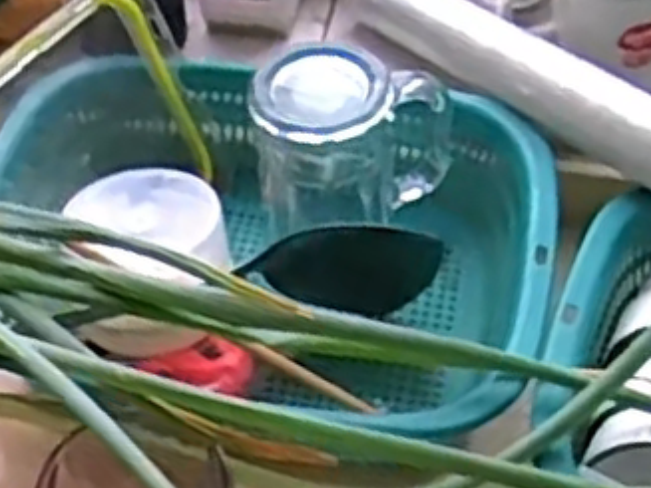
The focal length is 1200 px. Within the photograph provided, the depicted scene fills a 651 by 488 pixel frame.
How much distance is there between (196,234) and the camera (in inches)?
24.33

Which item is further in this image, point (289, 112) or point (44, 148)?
point (44, 148)

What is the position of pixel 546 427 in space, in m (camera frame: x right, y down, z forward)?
(0.097, 0.080, 0.534)

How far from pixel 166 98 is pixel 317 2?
0.138 meters

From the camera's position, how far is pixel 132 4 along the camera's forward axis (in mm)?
671

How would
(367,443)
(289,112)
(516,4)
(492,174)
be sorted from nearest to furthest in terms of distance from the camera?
(367,443) < (289,112) < (492,174) < (516,4)

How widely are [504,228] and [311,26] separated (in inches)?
8.10

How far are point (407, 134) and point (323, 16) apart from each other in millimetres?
137

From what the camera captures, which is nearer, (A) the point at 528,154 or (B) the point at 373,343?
(B) the point at 373,343

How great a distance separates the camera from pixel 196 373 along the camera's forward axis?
2.089ft

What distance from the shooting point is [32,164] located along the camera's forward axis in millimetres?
709

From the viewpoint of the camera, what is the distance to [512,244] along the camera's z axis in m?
0.647

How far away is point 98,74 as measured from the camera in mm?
707

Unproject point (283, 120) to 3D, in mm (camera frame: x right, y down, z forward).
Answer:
(-21, -62, 597)

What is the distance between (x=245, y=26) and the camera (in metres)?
0.761

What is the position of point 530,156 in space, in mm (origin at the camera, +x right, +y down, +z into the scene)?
(111, -47, 655)

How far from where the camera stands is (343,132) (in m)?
0.600

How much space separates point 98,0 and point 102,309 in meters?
0.182

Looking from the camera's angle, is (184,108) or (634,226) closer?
(634,226)

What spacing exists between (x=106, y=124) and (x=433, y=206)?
0.203 meters

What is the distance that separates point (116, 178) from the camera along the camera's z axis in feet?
2.178

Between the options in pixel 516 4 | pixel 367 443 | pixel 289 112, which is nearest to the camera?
pixel 367 443

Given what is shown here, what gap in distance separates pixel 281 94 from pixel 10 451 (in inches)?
9.28
